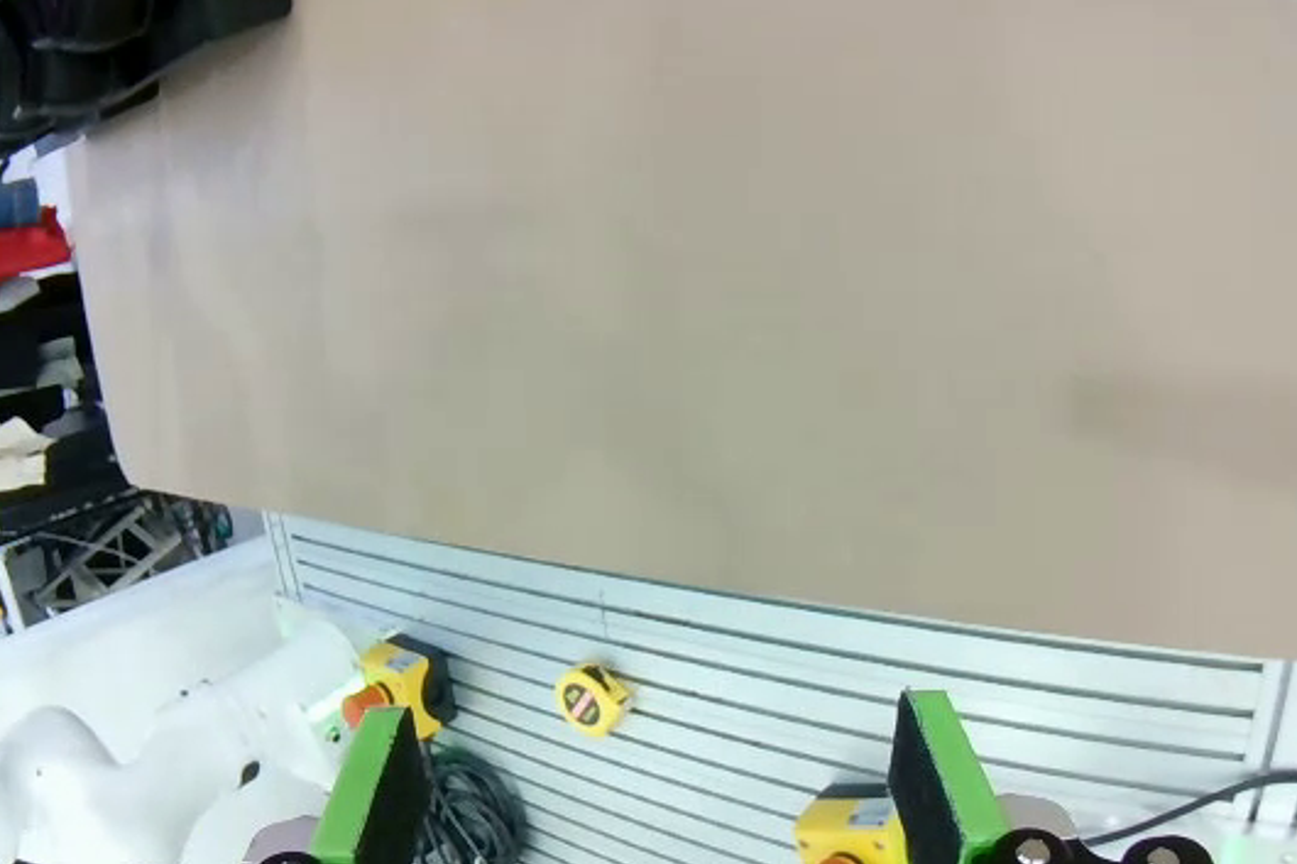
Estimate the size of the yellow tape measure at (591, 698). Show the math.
True size ≈ 5.8 cm
Endpoints: (567, 674), (617, 724)
Size in the image = √((617 - 567)² + (724 - 674)²) = 71 px
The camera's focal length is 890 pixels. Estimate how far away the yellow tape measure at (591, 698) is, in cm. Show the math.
Distance = focal length · true size / size in the image = 890 · 5.8 / 71 = 72.7 cm
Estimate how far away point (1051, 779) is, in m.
0.497
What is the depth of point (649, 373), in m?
0.429
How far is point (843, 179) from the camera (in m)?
0.342
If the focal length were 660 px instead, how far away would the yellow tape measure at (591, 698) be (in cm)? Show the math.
Distance = focal length · true size / size in the image = 660 · 5.8 / 71 = 53.9 cm
